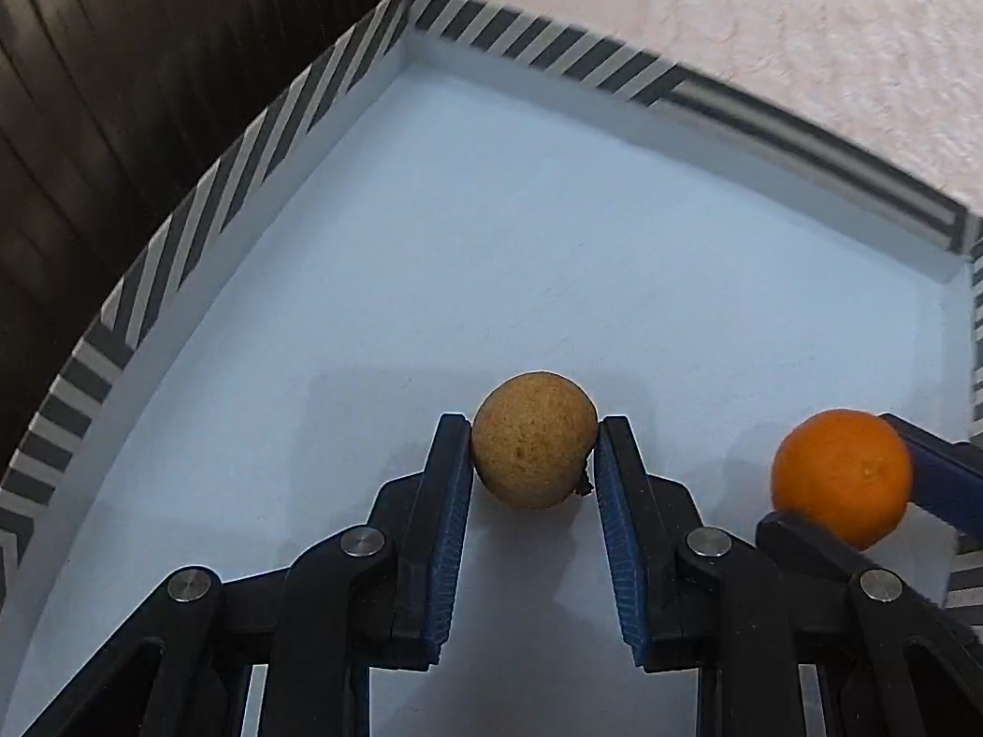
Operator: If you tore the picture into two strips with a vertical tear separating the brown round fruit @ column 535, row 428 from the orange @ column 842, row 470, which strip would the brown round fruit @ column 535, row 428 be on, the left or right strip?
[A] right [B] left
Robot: B
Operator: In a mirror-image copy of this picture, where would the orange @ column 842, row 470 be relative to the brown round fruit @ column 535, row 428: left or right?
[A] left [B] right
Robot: A
